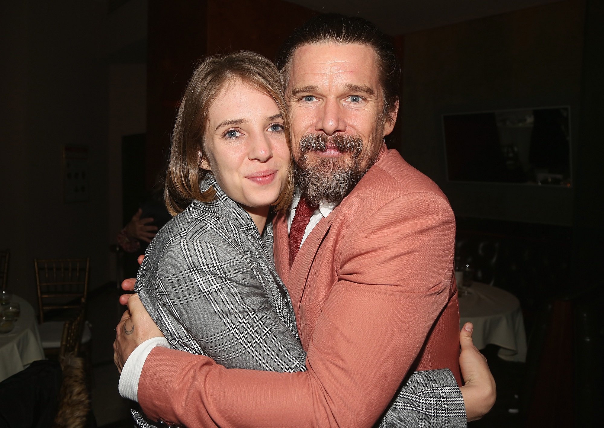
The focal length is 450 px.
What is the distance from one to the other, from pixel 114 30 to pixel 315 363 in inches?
291

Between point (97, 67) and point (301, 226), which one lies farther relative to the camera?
point (97, 67)

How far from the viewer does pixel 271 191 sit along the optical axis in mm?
1452

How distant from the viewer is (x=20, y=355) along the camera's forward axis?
3080 millimetres

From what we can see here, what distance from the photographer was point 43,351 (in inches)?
133

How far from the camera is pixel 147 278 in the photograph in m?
1.37

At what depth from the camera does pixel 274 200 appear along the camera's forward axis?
1.50m

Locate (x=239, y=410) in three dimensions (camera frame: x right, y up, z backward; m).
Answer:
(-0.14, -0.45, -1.03)

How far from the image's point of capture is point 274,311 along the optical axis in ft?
4.11

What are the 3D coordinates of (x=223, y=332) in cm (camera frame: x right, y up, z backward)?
(-20, -30, -113)

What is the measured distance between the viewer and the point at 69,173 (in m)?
6.70

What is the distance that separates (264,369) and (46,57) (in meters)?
6.57

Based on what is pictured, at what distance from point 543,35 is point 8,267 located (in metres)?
6.97

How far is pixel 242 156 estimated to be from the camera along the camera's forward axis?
1.40 metres

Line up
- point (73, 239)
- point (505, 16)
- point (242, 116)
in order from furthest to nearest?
1. point (73, 239)
2. point (505, 16)
3. point (242, 116)

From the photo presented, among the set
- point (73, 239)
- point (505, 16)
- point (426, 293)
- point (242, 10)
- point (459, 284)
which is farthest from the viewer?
point (73, 239)

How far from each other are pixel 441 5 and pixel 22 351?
5.23 metres

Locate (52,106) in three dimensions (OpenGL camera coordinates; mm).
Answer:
(-3507, 1515, -6336)

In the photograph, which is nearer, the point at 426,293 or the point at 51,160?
the point at 426,293

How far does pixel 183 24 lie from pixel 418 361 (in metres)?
4.35

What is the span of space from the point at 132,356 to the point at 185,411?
10.1 inches

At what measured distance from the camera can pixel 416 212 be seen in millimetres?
1109

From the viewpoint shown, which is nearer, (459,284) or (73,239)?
(459,284)
